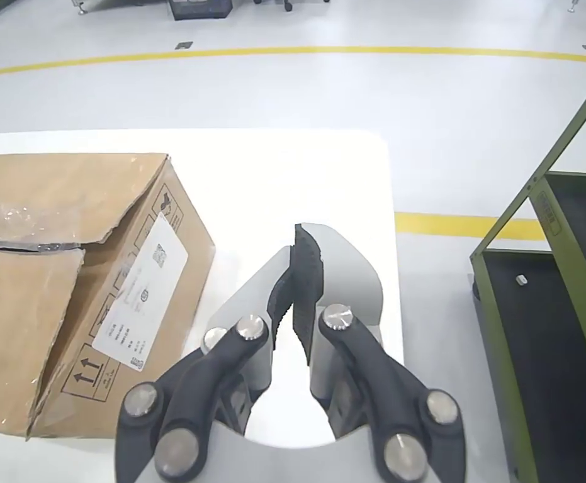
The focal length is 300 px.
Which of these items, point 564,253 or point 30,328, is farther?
point 564,253

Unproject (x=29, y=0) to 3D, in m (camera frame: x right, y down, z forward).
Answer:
(-3.175, -2.903, 3.384)

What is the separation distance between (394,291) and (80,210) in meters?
0.34

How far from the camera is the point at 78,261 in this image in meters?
0.22

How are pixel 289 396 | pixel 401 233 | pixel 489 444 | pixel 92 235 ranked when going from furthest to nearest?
pixel 401 233, pixel 489 444, pixel 289 396, pixel 92 235

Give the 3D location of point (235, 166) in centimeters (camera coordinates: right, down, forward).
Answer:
(-10.1, -12.9, 52.2)

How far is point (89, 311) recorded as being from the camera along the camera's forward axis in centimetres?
21.4

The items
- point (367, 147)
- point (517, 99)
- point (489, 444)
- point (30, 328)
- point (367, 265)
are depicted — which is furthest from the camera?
point (517, 99)

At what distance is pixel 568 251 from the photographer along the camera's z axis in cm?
55.6

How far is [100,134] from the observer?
24.24 inches

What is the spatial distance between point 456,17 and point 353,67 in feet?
3.74

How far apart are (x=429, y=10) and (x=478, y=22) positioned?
1.332 ft

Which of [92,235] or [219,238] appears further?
[219,238]

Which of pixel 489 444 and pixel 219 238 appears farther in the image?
pixel 489 444

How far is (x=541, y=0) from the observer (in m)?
2.37

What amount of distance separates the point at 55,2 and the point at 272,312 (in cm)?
489.3

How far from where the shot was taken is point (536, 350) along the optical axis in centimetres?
74.0

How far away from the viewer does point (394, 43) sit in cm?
202.2

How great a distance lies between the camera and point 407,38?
80.65 inches

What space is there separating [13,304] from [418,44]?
2.48 m

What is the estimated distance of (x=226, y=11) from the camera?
246.4 cm

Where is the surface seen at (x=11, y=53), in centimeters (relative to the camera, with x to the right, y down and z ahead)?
(-246.4, -164.6, 248.6)

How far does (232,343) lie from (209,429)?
22 mm
